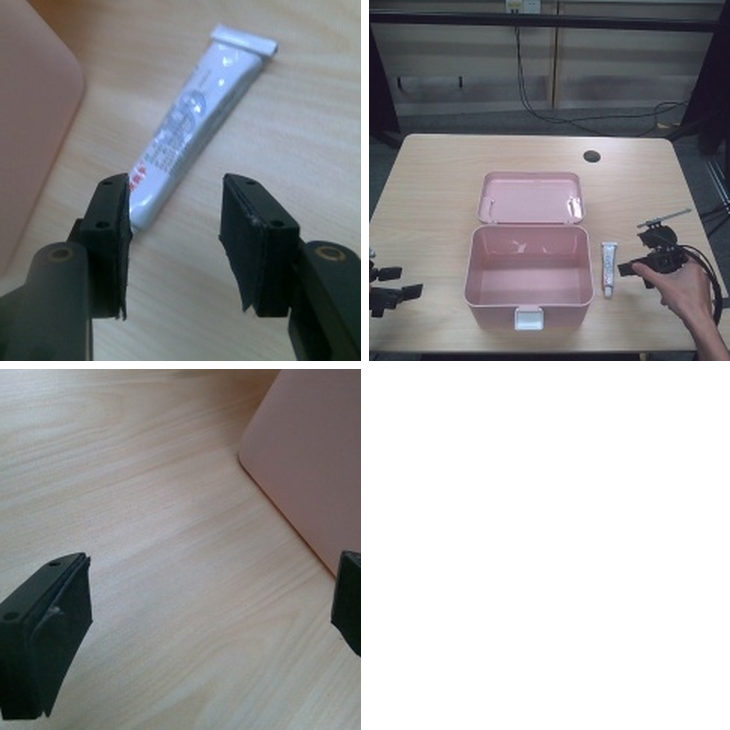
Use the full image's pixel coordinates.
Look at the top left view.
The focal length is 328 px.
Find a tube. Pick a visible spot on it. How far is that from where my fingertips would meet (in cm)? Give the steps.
Where the fingertips would meet: pixel (174, 199), depth: about 11.2 cm
Tube: pixel (197, 119), depth: about 16.1 cm
Forward = object depth - fingertip depth = 16.1 - 11.2 = 4.9 cm
Right of the fingertips: about 1.5 cm
Down from the fingertips: about -3.6 cm
Distance = sqrt(forward^2 + right^2 + down^2) = sqrt(4.9^2 + 1.5^2 + (-3.6)^2) = 6.3 cm
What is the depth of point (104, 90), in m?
0.191
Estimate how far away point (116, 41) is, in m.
0.193
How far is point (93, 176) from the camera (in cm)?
18.7
